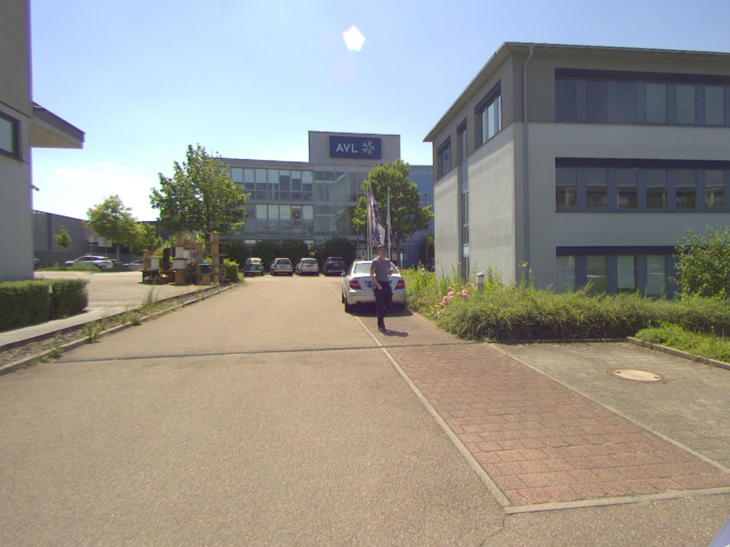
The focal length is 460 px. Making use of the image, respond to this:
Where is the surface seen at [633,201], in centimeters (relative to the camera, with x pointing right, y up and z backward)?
(1023, 265, -1709)

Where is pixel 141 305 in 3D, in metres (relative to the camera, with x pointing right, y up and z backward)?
(-6.07, -0.84, -12.99)

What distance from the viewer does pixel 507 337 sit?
27.8ft

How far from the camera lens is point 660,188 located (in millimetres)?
17223

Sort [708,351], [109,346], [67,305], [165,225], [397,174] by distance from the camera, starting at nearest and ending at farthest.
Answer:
[708,351], [109,346], [67,305], [165,225], [397,174]

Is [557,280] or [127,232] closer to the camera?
[557,280]

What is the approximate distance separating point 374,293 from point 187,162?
33.8 meters

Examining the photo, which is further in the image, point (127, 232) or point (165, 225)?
point (127, 232)

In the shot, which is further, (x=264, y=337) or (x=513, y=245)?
(x=513, y=245)

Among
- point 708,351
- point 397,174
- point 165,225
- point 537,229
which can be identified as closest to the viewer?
point 708,351

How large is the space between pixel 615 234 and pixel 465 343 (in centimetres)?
1189

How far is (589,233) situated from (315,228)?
3647 cm

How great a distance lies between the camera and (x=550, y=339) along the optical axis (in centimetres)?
831

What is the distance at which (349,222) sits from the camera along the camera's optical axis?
171 feet

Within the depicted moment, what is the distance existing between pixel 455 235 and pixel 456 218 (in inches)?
36.0

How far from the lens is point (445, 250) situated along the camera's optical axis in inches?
1071

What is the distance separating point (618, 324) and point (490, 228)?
10.9 metres

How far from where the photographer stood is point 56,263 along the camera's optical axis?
5312 cm

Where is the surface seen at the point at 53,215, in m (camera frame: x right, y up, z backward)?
(-52.91, 9.49, -81.90)

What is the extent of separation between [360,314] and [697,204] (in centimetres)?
1434

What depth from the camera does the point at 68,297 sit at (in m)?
11.4

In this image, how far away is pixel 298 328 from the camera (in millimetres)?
10257

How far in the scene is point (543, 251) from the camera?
1665cm
